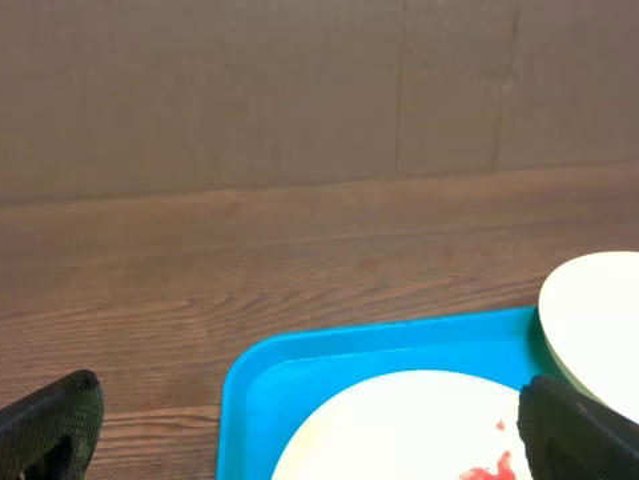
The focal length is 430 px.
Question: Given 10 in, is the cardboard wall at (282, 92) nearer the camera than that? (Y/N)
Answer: N

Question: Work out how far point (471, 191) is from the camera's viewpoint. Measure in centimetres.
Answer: 57.4

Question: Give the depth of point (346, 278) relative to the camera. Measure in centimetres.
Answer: 41.8

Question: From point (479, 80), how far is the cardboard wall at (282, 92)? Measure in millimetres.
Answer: 262

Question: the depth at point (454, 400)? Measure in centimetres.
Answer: 27.8

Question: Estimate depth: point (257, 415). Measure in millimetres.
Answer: 286

